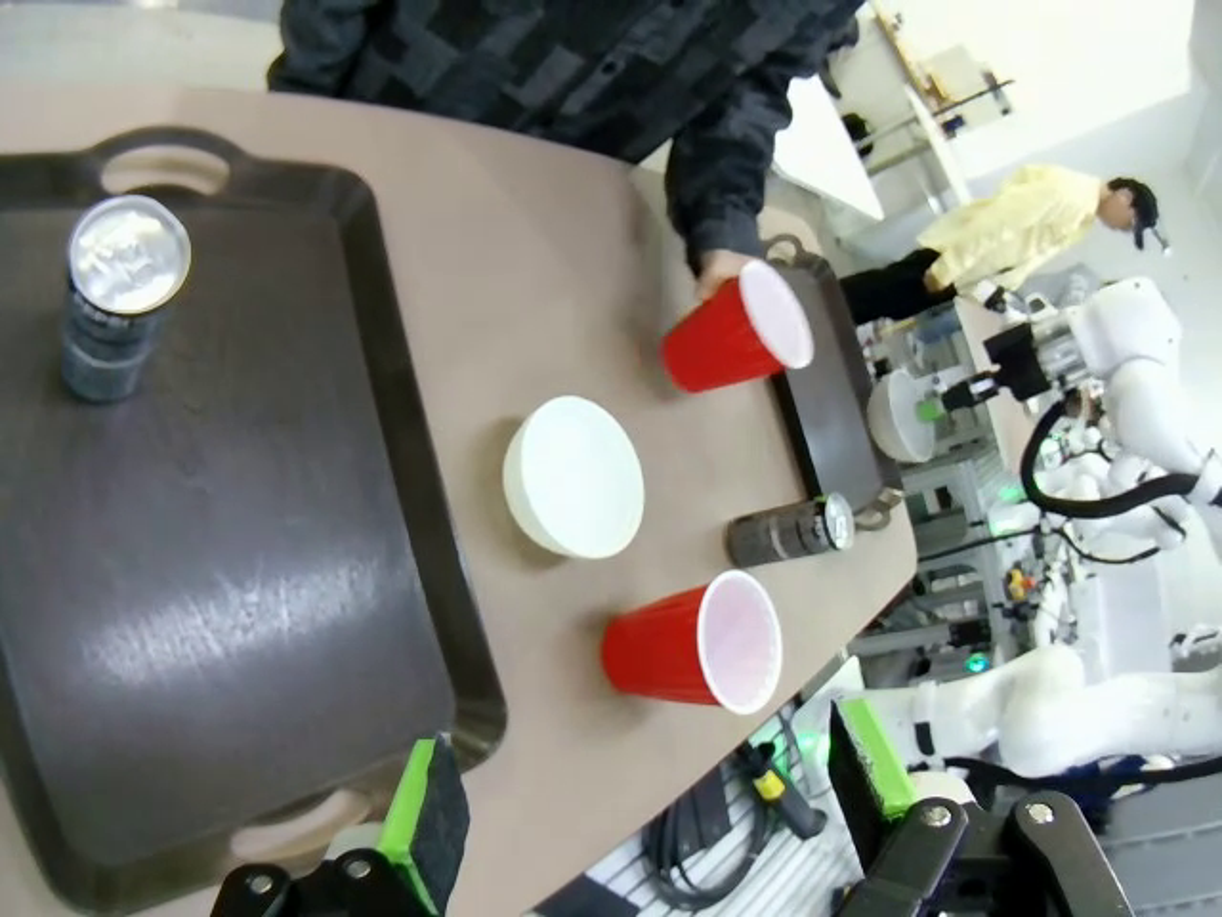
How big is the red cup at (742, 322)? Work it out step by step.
True span: about 12.8 cm
Opposite edges: (663, 342), (800, 309)
Apparent span = sqrt((800 - 663)^2 + (342 - 309)^2) = 141 px
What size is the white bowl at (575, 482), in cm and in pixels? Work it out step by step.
True span: about 11.0 cm
Opposite edges: (572, 396), (572, 556)
Apparent span = 556 - 396 = 160 px
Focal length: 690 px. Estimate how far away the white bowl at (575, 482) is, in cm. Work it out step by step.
Depth = focal length * true span / apparent span = 690 * 11.0 / 160 = 47.4 cm
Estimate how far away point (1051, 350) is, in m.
0.671
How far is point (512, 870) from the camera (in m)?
0.396
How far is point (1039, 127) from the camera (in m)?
2.809
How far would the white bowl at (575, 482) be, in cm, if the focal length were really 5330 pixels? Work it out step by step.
Depth = focal length * true span / apparent span = 5330 * 11.0 / 160 = 366.4 cm
